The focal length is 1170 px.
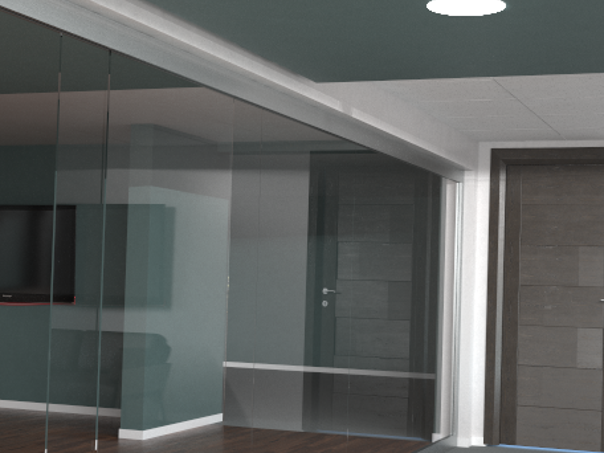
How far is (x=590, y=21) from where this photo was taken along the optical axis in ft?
12.8

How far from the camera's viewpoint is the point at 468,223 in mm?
8424

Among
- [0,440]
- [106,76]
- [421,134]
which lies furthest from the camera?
[0,440]

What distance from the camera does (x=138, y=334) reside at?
402 cm

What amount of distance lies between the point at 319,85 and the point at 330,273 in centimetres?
99

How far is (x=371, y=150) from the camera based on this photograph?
6452 millimetres

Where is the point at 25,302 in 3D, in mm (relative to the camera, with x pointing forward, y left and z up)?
(9760, 2300, -635)

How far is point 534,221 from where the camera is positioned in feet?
27.7

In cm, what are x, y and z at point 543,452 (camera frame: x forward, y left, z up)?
(820, -169, -158)

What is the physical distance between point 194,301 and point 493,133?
4.10 metres

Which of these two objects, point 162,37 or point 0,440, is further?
point 0,440

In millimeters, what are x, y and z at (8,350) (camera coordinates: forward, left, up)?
(9898, 2480, -1047)

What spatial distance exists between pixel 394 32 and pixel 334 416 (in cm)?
242

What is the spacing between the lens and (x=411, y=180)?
7210mm

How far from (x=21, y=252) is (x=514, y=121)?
4.45m

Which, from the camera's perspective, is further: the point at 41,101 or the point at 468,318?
the point at 468,318

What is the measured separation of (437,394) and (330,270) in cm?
236

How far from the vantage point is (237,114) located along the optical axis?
4.78 metres

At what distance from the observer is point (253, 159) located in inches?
194

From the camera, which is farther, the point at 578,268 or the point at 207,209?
the point at 578,268

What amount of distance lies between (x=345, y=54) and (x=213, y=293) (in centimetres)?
106

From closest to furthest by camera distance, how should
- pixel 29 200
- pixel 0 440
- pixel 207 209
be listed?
pixel 207 209 < pixel 0 440 < pixel 29 200

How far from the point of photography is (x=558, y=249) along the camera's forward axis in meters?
8.35
